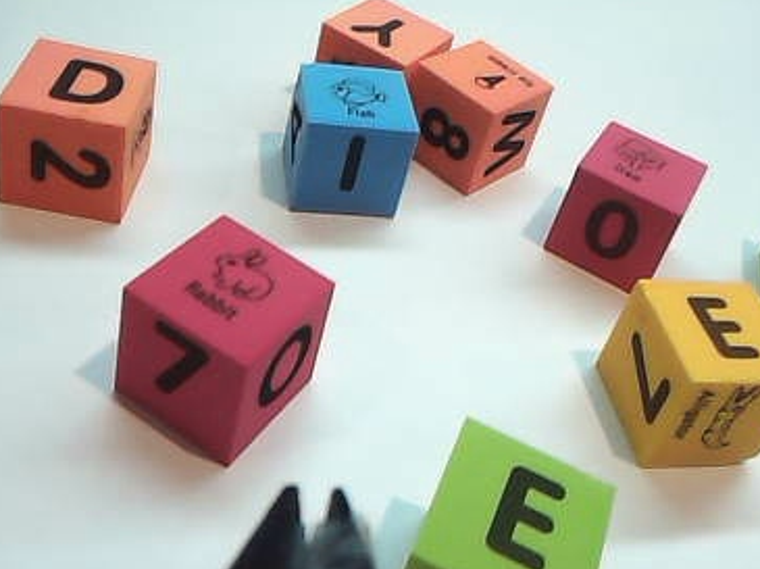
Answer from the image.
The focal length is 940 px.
> Can you tell me the distance from the gripper's fingers to the red block at (225, 315)? Report lengths in centimeters. Roughly is fine. Just the number.
21
> Robot, how far forward along the tool axis is the lime green block at (502, 561) from your fingertips? Report lengths in centimeters. Roughly is fine. Just the number.
10
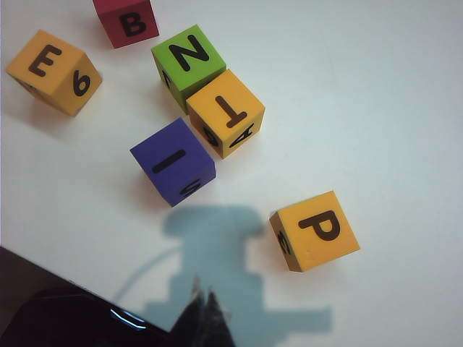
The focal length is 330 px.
> Can you tell me the distance from the gripper's fingers to the yellow-orange block at (312, 230)? Report lengths in centimeters. Roughly is fine. Just the number.
18
> Robot, how far forward along the tool axis is the yellow block at (226, 112) from your fingertips? Report lengths in centimeters. Roughly is fine. Just the number.
21
